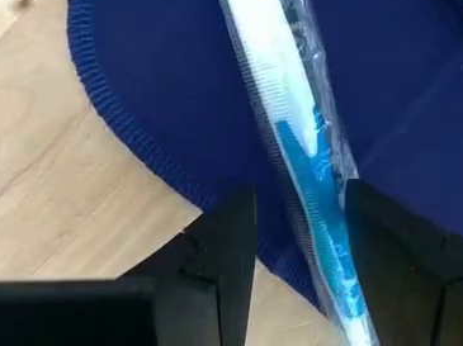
(1) How much higher or lower than the tool line is the toothbrush at pixel x=275, y=66, as seen by the wrist camera?
Options: 3 cm down | 3 cm up
Solution: 3 cm up
